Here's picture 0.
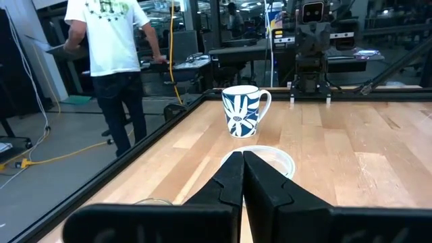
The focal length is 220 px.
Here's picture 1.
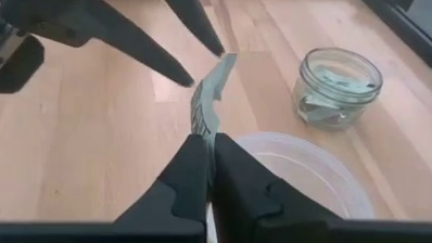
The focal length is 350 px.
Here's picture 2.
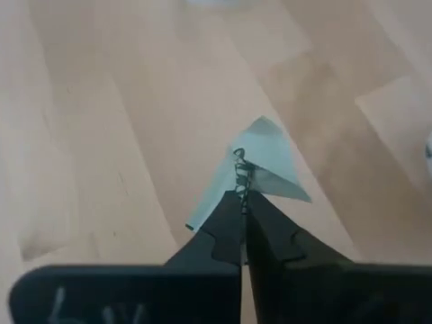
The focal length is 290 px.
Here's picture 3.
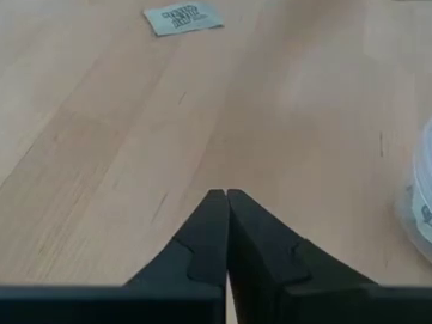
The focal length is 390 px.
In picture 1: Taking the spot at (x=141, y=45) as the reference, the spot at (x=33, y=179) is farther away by 0.11 metres.
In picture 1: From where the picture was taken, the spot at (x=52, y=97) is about 0.32 metres away.
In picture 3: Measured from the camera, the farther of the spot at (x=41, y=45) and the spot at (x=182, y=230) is the spot at (x=41, y=45).
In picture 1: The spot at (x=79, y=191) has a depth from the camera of 0.26 metres.
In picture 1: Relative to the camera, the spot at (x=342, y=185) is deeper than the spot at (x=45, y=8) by 0.10 metres.
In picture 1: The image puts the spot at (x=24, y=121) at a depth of 0.30 metres.
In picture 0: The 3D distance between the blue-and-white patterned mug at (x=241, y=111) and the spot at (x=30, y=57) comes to 5.02 metres.
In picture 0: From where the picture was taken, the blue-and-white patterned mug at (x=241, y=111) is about 0.47 metres away.
